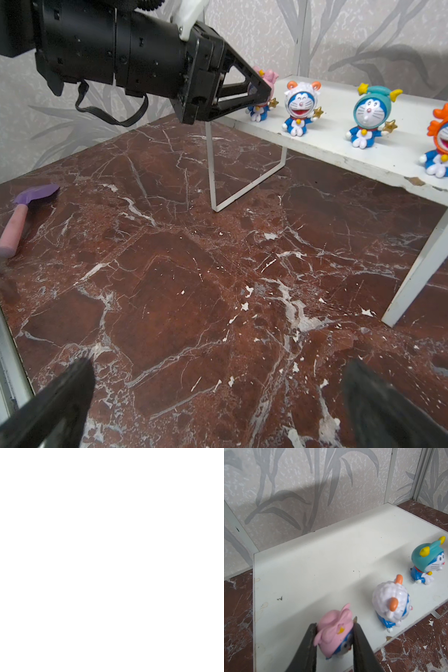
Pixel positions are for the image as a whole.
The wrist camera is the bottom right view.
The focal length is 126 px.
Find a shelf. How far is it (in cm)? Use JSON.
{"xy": [312, 568], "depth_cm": 18.0}
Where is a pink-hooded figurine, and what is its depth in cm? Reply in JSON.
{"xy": [332, 632], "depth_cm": 7.6}
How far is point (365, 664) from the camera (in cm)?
5.5
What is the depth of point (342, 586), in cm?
15.5
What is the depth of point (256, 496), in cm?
36.3
